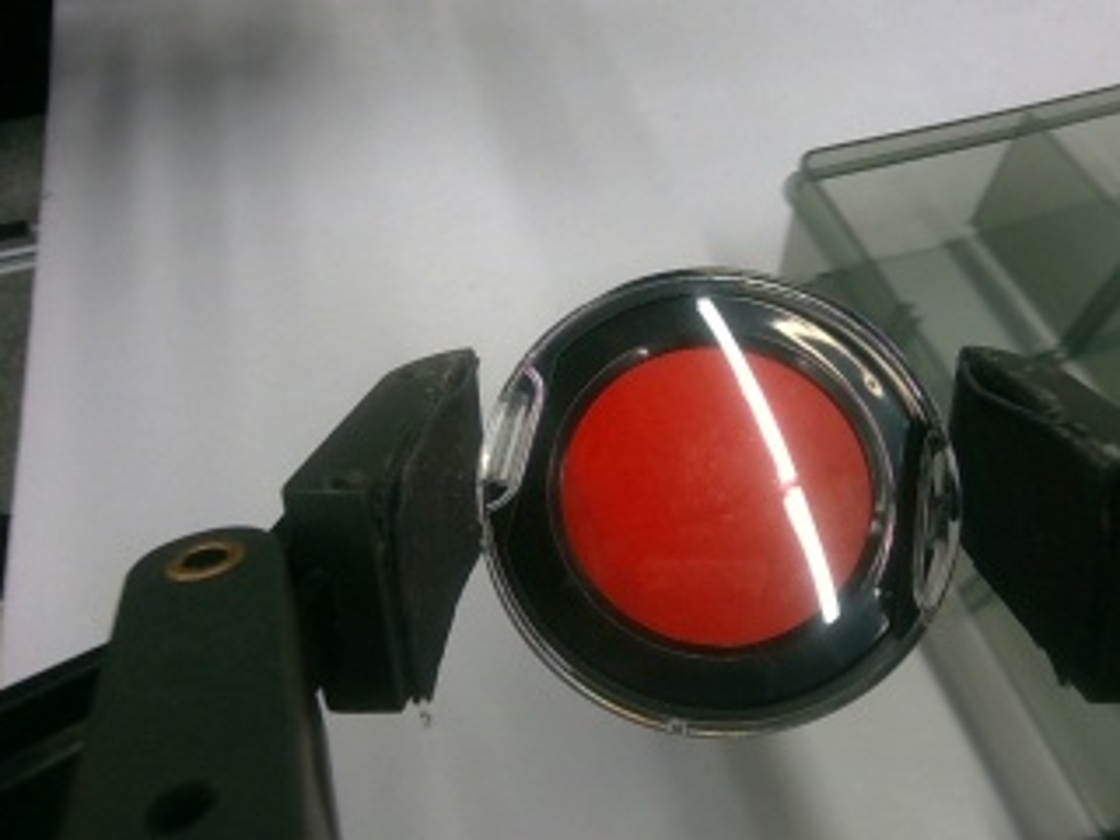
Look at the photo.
[INFO] the round red-centred case located at [719, 498] width across: 5.8 centimeters
[INFO] true width of the red button located at [719, 568]: 3.7 centimeters
